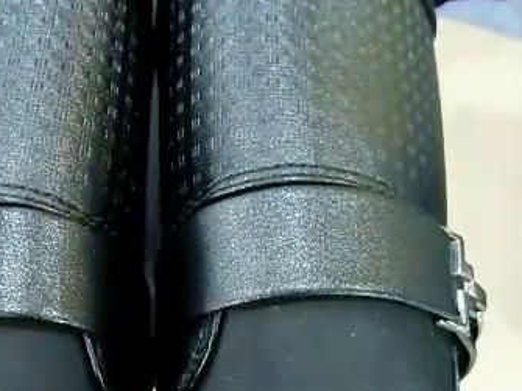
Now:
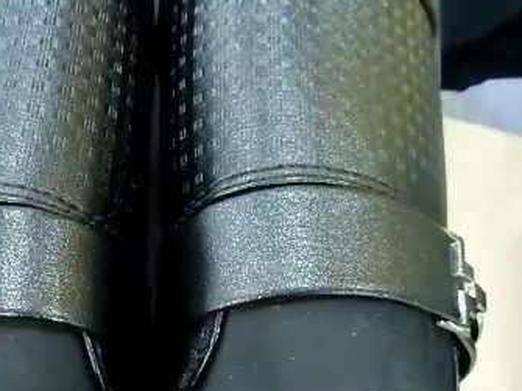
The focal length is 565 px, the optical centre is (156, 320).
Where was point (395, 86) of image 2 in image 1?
moved
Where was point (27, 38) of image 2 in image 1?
moved
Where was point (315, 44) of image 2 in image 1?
moved
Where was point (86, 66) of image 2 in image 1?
moved
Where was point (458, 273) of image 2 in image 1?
on the gripper
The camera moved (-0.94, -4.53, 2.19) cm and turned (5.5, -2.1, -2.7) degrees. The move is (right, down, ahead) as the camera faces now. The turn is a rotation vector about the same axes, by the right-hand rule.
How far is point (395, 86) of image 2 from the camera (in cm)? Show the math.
Same point in image 1: it moved, so can't triangulate
Depth by eye ≈ 10.8 cm
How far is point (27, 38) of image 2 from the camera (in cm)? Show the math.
Same point in image 1: it moved, so can't triangulate
Depth by eye ≈ 10.9 cm
